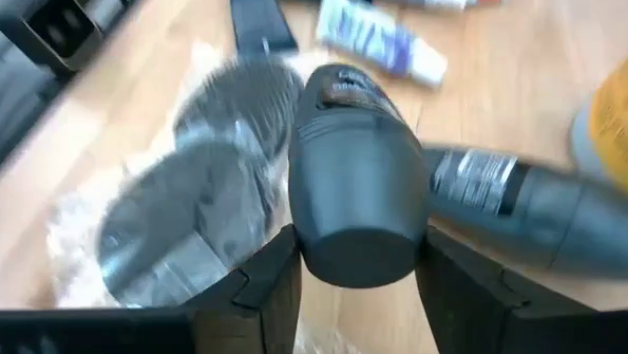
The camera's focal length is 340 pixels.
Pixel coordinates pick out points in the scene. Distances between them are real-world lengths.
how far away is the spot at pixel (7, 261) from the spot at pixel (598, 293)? 309 millimetres
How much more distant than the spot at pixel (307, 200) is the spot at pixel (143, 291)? 73 millimetres
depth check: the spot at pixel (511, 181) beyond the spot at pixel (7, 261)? no
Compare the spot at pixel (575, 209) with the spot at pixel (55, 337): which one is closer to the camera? the spot at pixel (55, 337)
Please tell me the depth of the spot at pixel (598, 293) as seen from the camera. 156 millimetres
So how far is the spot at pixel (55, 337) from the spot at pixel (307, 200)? 63 millimetres
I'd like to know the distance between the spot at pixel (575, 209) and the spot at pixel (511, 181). 26 millimetres
